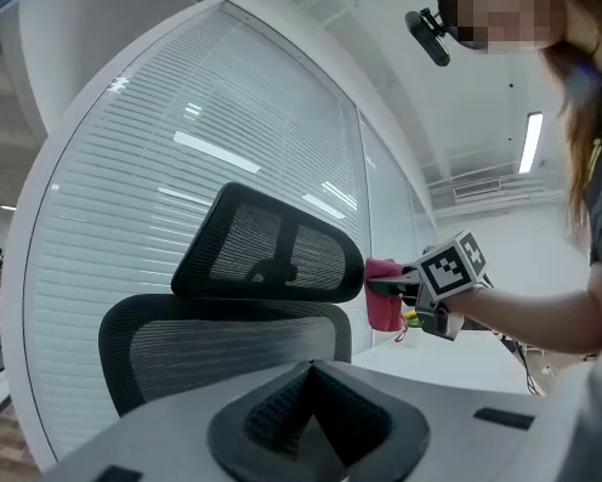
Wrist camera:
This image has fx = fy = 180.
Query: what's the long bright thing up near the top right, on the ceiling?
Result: it's a ceiling light.
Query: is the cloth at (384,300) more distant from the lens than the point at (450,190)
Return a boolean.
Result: False
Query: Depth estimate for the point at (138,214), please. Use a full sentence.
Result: Relative to the camera, the point at (138,214) sits at a depth of 29.2cm.
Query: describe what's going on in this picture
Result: a person in an office is using a hand-held gripper with black and white square markers on it to hold a pinkish-red cloth against the side of a black mesh office chair. behind the chair there's a big glass partition with white blinds, and white tables are in view. the view is quite distorted by a wide-angle lens, and part of the person's face is pixelated.
